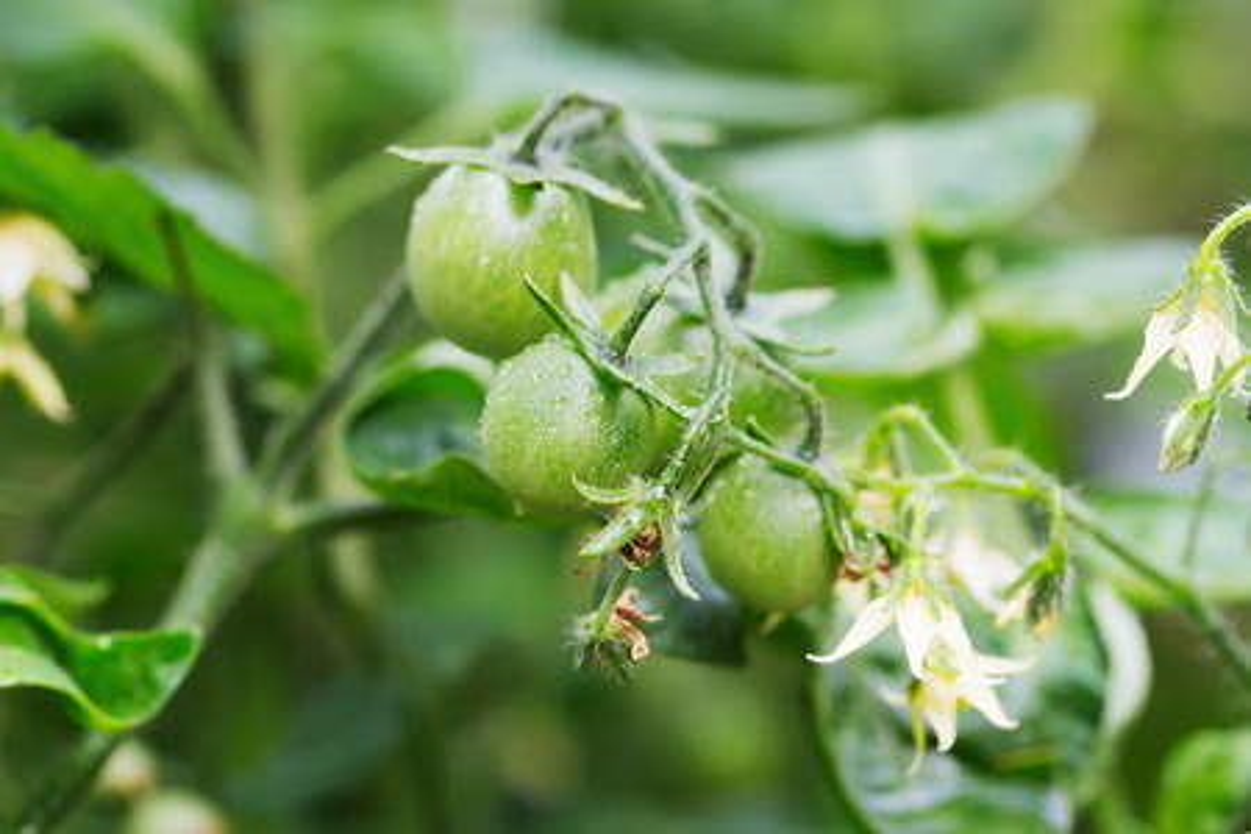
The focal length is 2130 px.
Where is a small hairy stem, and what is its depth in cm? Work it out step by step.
Pixel: (685, 259)
Endpoints: (585, 93), (810, 454)
Apparent size = √((810 - 585)² + (454 - 93)²) = 425 px
Actual size ≈ 5.1 cm
Depth = focal length · actual size / apparent size = 2130 · 5.1 / 425 = 25.6 cm
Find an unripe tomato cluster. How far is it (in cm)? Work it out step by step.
Pixel: (585, 404)
Endpoints: (418, 204), (802, 604)
Apparent size = √((802 - 418)² + (604 - 204)²) = 554 px
Actual size ≈ 6.6 cm
Depth = focal length · actual size / apparent size = 2130 · 6.6 / 554 = 25.4 cm
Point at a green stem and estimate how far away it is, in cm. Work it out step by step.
Pixel: (332, 387)
Endpoints: (265, 482), (404, 273)
Apparent size = √((404 - 265)² + (482 - 273)²) = 251 px
Actual size ≈ 3.4 cm
Depth = focal length · actual size / apparent size = 2130 · 3.4 / 251 = 28.9 cm
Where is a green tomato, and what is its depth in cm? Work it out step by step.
Pixel: (496, 257)
Endpoints: (418, 307), (585, 201)
Apparent size = √((585 - 418)² + (307 - 201)²) = 198 px
Actual size ≈ 2.4 cm
Depth = focal length · actual size / apparent size = 2130 · 2.4 / 198 = 25.8 cm
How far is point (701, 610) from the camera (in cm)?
26.9
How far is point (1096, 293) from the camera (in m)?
0.367
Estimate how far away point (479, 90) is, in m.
0.430
